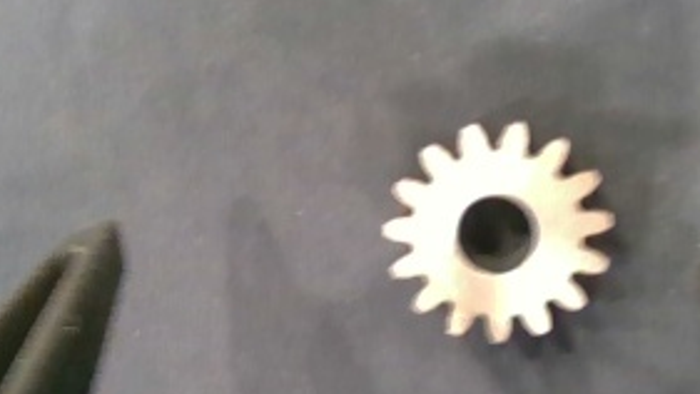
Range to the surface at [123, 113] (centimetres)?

around 18.8cm

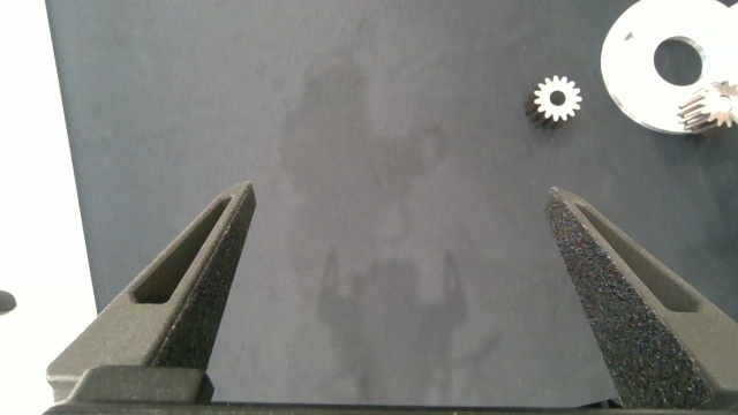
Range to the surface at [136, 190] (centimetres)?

around 36.4cm

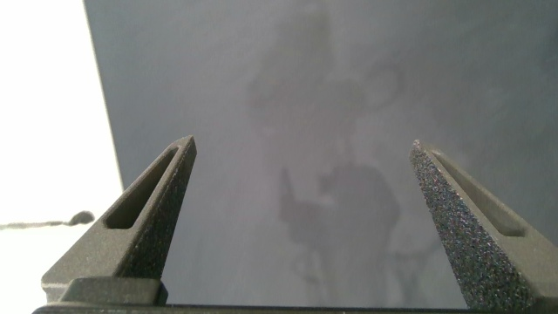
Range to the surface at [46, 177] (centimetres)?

around 40.3cm

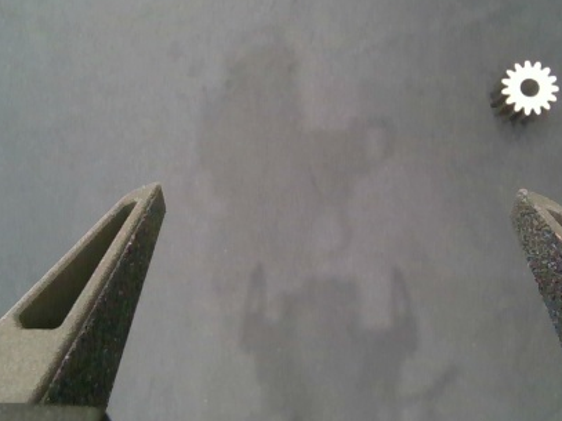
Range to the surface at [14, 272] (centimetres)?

around 36.9cm

